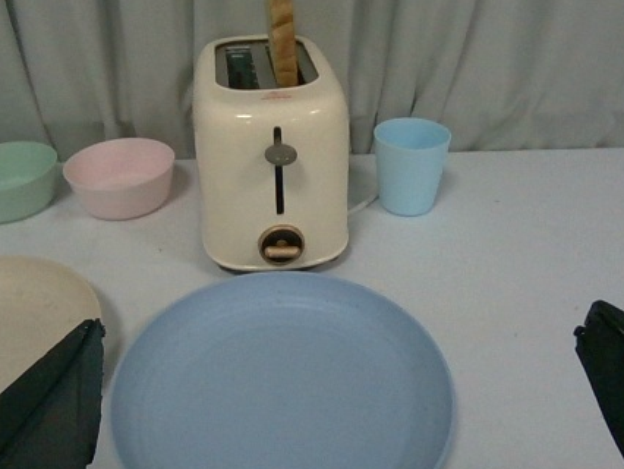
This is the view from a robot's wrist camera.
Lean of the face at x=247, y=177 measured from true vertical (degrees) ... 5
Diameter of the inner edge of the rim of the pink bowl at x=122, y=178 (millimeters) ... 106
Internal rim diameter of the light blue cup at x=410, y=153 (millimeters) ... 73
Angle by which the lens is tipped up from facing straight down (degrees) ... 56
